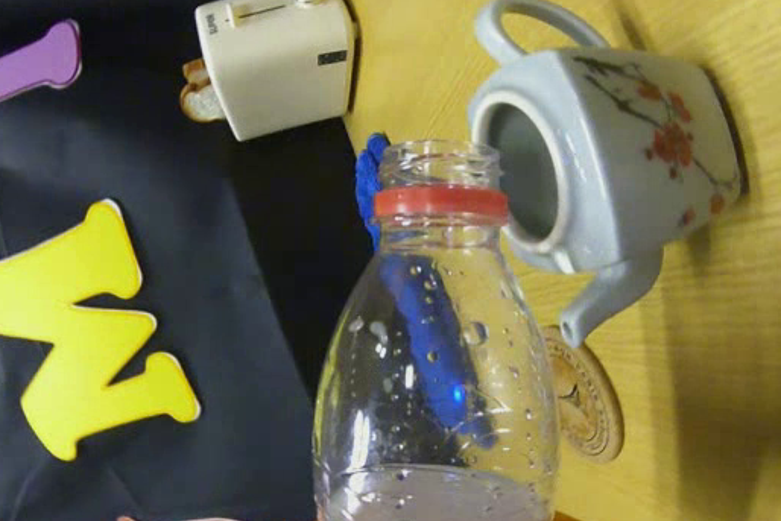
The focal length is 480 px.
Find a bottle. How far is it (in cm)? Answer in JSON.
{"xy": [436, 400], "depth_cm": 9.4}
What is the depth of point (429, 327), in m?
0.10
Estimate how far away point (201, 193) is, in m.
0.54
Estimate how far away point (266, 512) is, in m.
0.59
